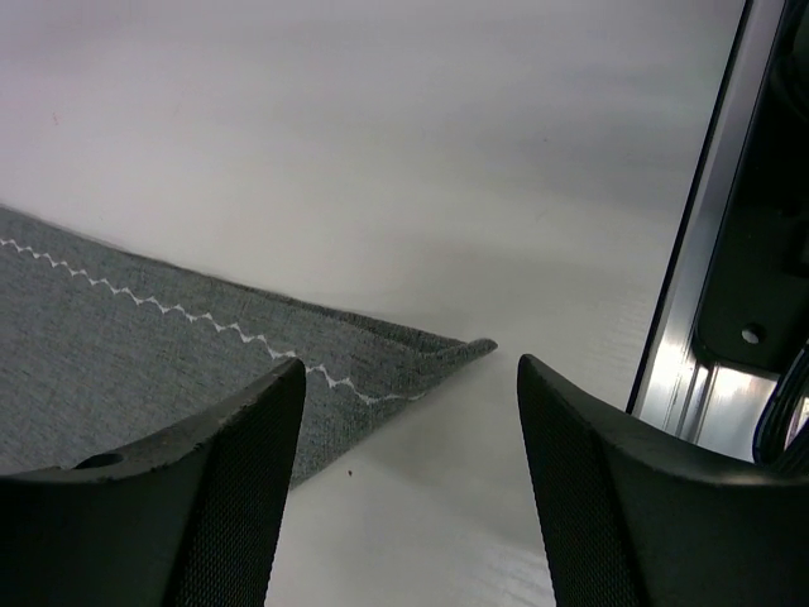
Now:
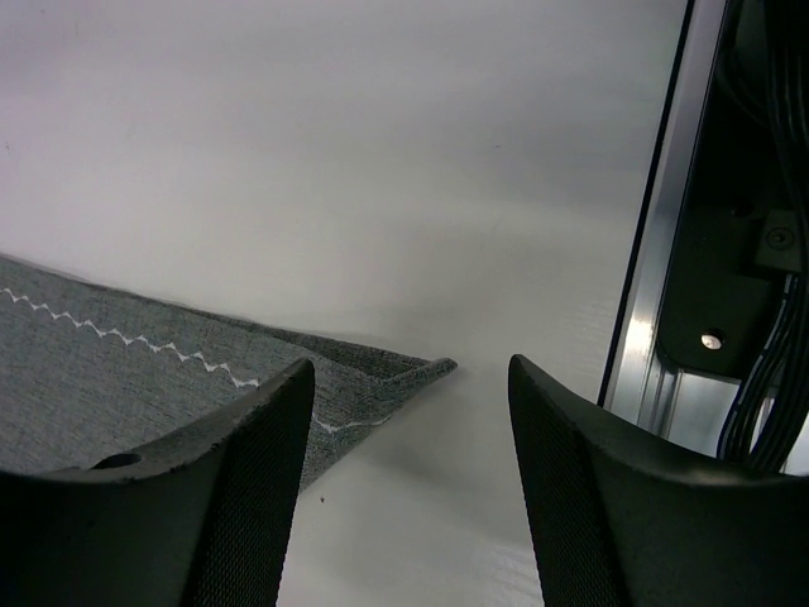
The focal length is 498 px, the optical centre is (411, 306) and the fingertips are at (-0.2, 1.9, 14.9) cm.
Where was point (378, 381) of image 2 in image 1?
[421, 354]
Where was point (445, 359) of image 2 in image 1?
[485, 339]
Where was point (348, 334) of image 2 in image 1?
[384, 313]
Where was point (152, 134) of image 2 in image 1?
[197, 112]
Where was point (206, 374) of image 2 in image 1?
[242, 345]
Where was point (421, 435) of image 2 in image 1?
[447, 421]
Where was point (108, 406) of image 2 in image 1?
[140, 372]
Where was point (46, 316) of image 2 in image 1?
[83, 282]
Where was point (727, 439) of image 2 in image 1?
[764, 429]
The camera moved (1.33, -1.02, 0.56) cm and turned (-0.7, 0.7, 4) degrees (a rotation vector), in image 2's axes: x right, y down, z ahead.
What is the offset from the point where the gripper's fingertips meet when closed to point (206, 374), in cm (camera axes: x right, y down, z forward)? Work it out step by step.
Same point in image 1: (242, 345)
Lens distortion: small
Corrected for the turn = (242, 345) rotated by (0.7, -0.7, -4) degrees = (238, 351)
Shift in x = 238 - 206 = 32 px
Pixels from centre = 238 - 411 = -173 px
Depth = (focal length × move right - pixels from centre × move ahead) / shift = (498 × 1.33 - (-173) × 0.56) / 32 = (662.34 - (-96.88)) / 32 = 759.22 / 32 = 23.7 cm
Right of the camera = (x - centre x) × depth / focal length = (206 - 411) × 23.7 / 498 = -9.8 cm
Down from the camera = (y - centre y) × depth / focal length = (374 - 306) × 23.7 / 498 = 3.2 cm
Offset = (right, down, depth) - fingertips = (-9.8, 3.2, 23.7) - (-0.2, 1.9, 14.9) = (-9.6, 1.3, 8.8) cm
Between the fingers? no
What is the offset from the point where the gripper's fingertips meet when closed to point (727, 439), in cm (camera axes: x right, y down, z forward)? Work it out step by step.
Same point in image 1: (764, 429)
Lens distortion: small
Corrected for the turn = (764, 429) rotated by (0.7, -0.7, -4) degrees = (761, 397)
Shift in y = 397 - 439 = -42 px
Pixels from centre = 397 - 306 = 91 px
Depth = (focal length × move down - pixels from centre × move ahead) / shift = (498 × (-1.02) - 91 × 0.56) / (-42) = (-507.96 - 50.96) / (-42) = -558.92 / (-42) = 13.3 cm
Right of the camera ≈ 8.6 cm
Down from the camera ≈ 3.6 cm
Offset = (right, down, depth) - fingertips = (8.6, 3.6, 13.3) - (-0.2, 1.9, 14.9) = (8.8, 1.7, -1.6) cm
Between the fingers? no
